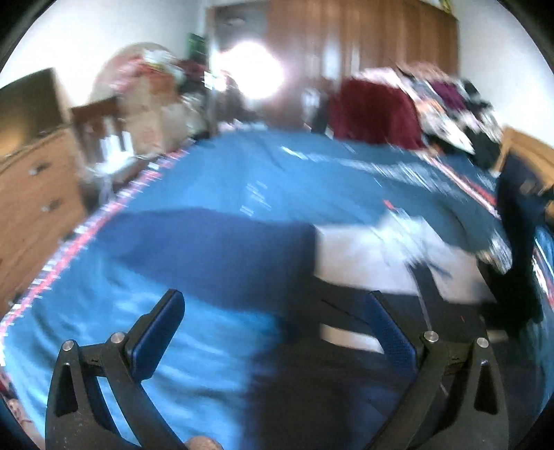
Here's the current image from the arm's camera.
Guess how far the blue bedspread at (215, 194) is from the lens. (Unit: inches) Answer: approximately 18.7 in
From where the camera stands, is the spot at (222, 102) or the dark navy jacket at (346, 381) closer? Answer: the dark navy jacket at (346, 381)
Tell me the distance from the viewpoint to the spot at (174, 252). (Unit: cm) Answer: approximately 31.8 cm
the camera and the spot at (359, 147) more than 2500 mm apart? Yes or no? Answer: no
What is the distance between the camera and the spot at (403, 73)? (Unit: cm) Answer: approximately 123.6 cm
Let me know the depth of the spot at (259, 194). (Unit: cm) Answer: approximately 49.1 cm
